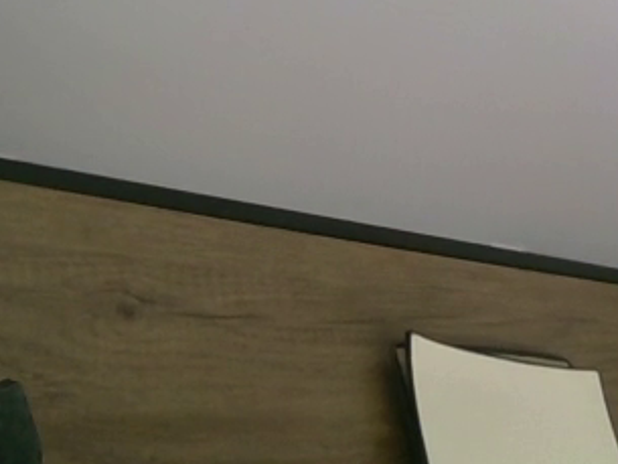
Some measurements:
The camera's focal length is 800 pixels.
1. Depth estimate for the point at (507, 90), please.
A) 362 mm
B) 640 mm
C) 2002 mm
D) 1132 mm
B) 640 mm
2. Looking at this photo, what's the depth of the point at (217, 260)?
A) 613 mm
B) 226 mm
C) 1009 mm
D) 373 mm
A) 613 mm
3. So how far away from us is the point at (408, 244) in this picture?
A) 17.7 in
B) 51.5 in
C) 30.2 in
C) 30.2 in
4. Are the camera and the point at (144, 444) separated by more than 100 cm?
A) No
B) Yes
A) No
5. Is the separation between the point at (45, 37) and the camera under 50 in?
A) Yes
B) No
A) Yes
